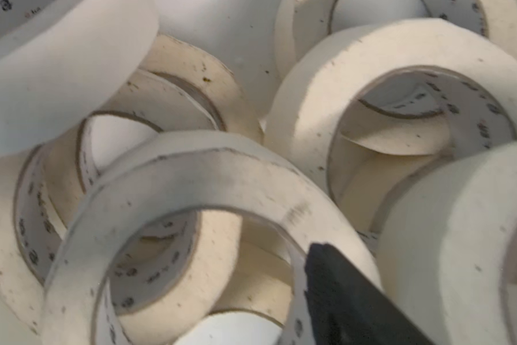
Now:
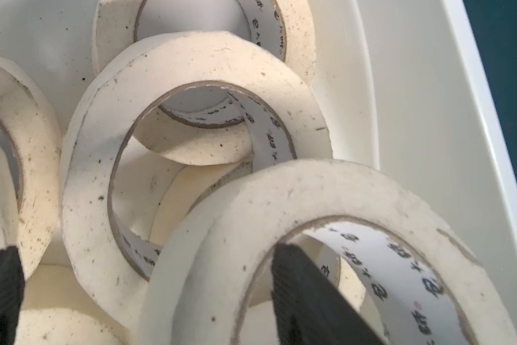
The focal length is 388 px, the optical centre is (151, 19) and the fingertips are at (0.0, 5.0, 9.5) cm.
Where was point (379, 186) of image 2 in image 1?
out of view
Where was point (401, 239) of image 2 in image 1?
out of view
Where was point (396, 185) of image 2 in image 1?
out of view
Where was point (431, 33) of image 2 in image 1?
out of view
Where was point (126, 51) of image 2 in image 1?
[327, 40]
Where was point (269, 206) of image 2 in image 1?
out of view
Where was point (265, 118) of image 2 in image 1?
[479, 106]
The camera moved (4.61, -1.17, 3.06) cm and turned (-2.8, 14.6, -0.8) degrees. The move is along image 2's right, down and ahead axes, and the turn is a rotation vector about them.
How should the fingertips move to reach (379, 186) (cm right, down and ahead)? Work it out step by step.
Match in image 1: out of view, so can't triangulate
Depth by eye: about 12.8 cm
Right of the camera: about 7.5 cm
Down from the camera: about 5.1 cm
From the fingertips = (right, down, depth) - fingertips = (7.5, 5.1, 12.8) - (0.0, 5.0, 9.5) = (7.5, 0.1, 3.3) cm
Between the fingers? no
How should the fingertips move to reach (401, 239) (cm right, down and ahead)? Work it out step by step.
Match in image 1: out of view, so can't triangulate
Depth by eye: about 12.3 cm
Right of the camera: about 8.0 cm
Down from the camera: about 6.5 cm
From the fingertips = (right, down, depth) - fingertips = (8.0, 6.5, 12.3) - (0.0, 5.0, 9.5) = (8.0, 1.5, 2.8) cm
Between the fingers? no
